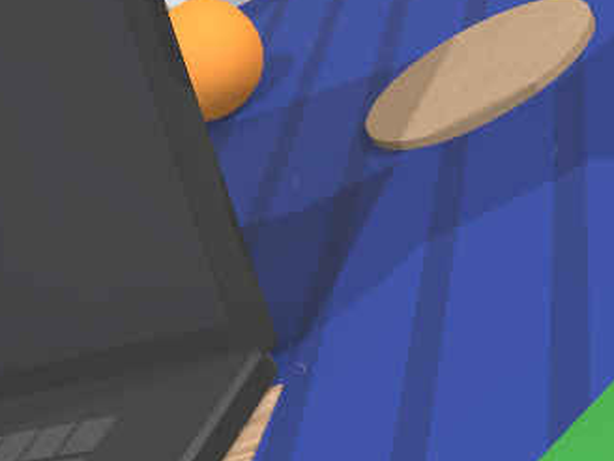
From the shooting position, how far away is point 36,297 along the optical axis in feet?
1.602

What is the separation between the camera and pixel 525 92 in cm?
52.0

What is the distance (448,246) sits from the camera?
0.456 metres

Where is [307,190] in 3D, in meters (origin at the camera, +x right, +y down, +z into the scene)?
(0.000, -0.016, 0.562)

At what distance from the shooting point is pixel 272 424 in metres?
0.420

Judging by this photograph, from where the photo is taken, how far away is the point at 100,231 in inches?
18.22

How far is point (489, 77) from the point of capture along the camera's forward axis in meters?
0.546

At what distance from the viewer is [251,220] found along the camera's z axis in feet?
1.860

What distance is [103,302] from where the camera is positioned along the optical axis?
470 millimetres

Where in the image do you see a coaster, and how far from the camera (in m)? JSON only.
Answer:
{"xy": [480, 74], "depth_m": 0.555}

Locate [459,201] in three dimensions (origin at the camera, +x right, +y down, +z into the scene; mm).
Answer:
(50, -10, 479)
